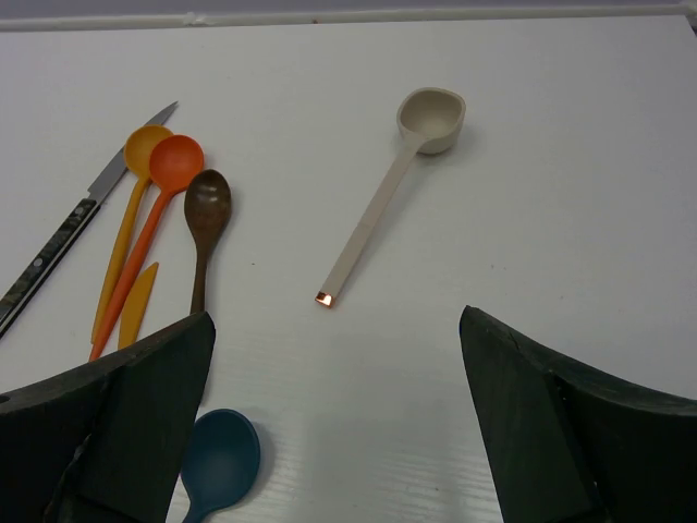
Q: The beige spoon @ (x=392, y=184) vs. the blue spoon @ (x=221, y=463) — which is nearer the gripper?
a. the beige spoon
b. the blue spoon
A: b
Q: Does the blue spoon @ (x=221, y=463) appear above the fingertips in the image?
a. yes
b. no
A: b
